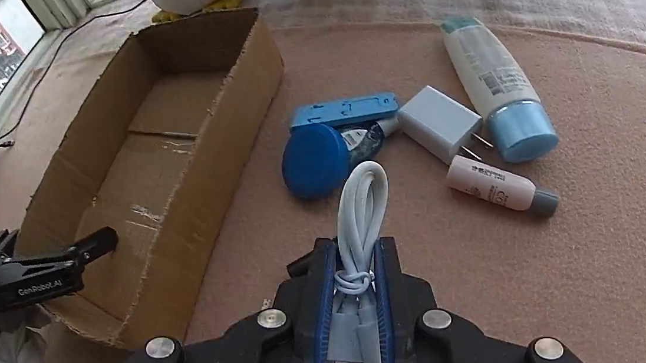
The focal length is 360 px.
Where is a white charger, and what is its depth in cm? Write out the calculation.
Position in the image: (432, 119)
Opposite edges: (428, 150), (462, 104)
Apparent size = √((462 − 428)² + (150 − 104)²) = 57 px
Real size ≈ 3.8 cm
Depth = focal length × real size / apparent size = 360 × 3.8 / 57 = 24.0 cm
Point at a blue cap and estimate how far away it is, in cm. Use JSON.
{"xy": [520, 126], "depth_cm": 20.6}
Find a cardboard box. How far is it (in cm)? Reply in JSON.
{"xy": [150, 158], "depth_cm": 28.6}
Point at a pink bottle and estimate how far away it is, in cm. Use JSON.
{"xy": [487, 182], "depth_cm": 20.2}
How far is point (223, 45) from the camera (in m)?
0.30
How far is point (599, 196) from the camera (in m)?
0.20
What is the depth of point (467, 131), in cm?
21.9
